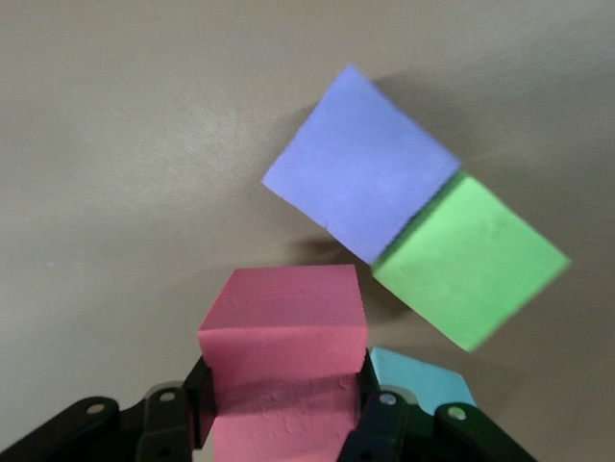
Seen from the camera, the red cube at (283, 351) lies at a depth of 13 cm.
The distance between the lens and point (84, 432) is 10 cm.
The camera sees point (43, 371) at a depth of 28 cm.
Comparing how far point (349, 217) and point (515, 166) are from the camera, the nearer is point (349, 217).
Comparing point (12, 213) and point (251, 366), the more distant object is point (12, 213).
Along the camera's viewing axis, point (228, 175) is 22 cm out.
